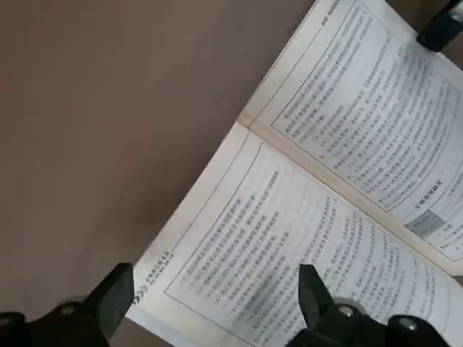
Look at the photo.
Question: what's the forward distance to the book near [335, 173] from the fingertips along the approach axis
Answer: 2.6 inches

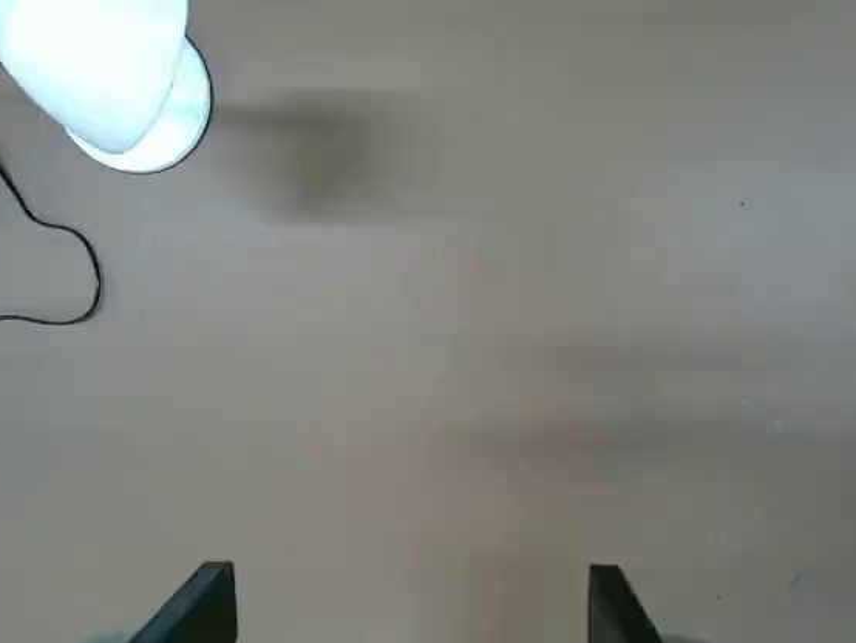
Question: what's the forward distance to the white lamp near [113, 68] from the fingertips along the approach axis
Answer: 5.8 inches

